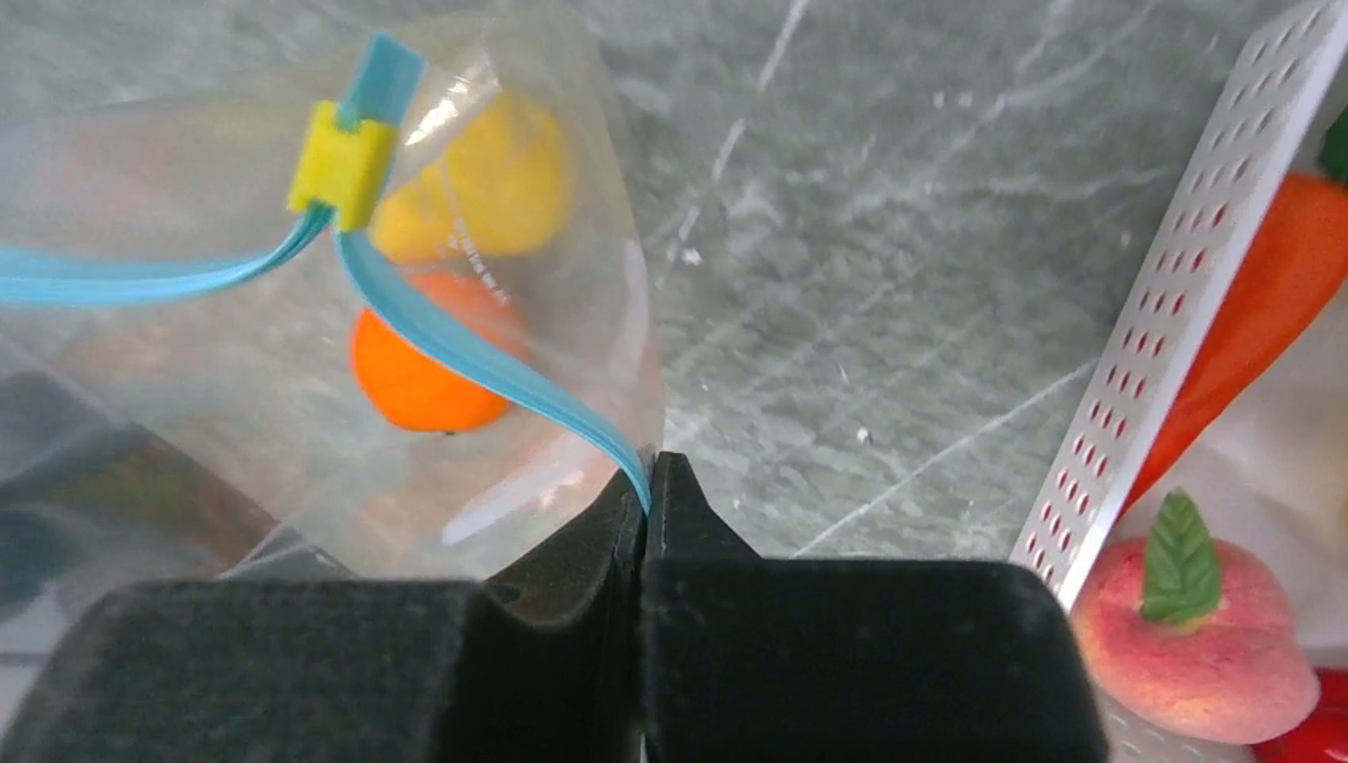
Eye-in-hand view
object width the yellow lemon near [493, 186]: 6 centimetres
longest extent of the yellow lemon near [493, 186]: 9 centimetres
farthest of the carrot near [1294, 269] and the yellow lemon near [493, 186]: the yellow lemon
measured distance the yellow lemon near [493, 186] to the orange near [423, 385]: 10 centimetres
